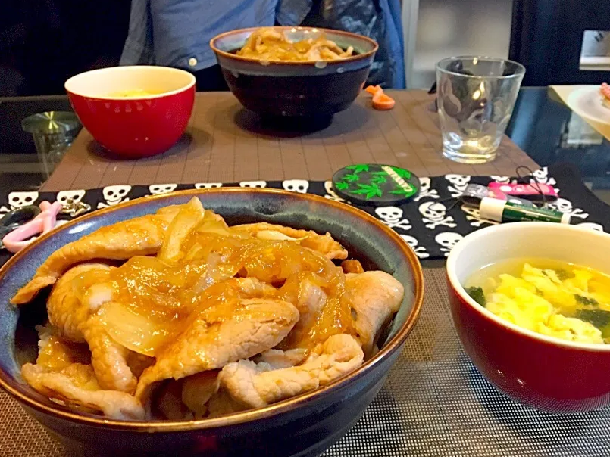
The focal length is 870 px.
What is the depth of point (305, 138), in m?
0.806
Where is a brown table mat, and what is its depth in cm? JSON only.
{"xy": [284, 154], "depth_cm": 76.9}
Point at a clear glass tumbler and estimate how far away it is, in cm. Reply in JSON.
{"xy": [475, 104], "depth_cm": 77.2}
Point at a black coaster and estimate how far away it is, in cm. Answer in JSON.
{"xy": [376, 184], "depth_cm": 70.5}
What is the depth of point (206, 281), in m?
0.479
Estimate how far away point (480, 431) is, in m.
0.510
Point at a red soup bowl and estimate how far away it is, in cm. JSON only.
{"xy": [552, 356], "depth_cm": 48.1}
